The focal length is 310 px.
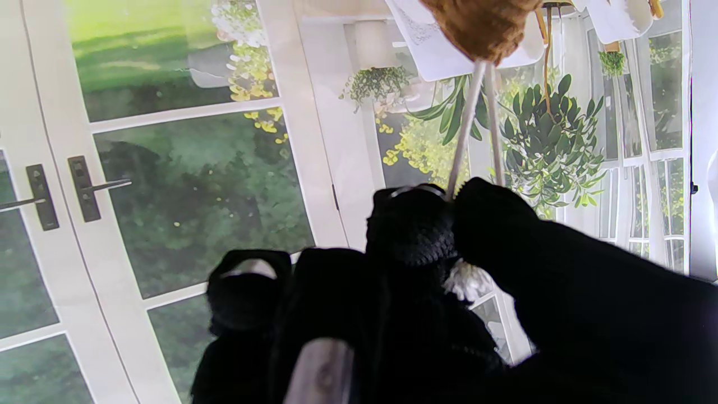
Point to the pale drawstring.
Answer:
(466, 123)

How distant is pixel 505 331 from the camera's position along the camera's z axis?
23.13 inches

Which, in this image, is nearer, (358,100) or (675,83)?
(358,100)

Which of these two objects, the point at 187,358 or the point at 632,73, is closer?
the point at 187,358

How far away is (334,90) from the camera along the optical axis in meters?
0.433

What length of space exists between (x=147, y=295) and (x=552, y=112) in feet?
2.417

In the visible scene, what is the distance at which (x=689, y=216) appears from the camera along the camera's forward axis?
2.802ft

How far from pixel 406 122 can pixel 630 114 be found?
59.7 centimetres

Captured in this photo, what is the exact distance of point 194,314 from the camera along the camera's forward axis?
15.28 inches

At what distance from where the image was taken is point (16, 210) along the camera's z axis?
0.324 m

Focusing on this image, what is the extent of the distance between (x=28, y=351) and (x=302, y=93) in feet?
1.426

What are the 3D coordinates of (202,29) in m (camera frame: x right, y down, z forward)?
(-0.204, -0.211, 0.378)

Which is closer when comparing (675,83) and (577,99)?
(577,99)

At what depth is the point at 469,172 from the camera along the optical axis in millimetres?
544

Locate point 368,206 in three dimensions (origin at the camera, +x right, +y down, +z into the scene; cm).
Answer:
(0.4, 1.1, 47.2)

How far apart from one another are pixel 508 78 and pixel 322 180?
0.387 meters

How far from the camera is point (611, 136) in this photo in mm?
686

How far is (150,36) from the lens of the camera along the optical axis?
1.188 feet
